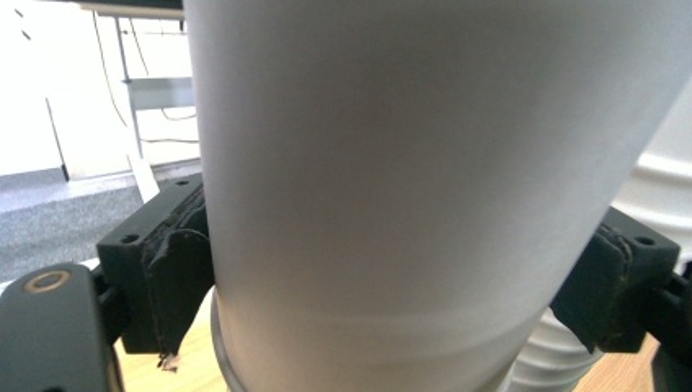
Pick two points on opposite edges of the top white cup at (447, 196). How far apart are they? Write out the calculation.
Actual span ≈ 6.5 cm
Edge pixels: (206, 196), (612, 196)
Span in pixels = 612 - 206 = 406 px
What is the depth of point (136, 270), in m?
0.065
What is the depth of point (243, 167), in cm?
5.0
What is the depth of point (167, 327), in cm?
7.0
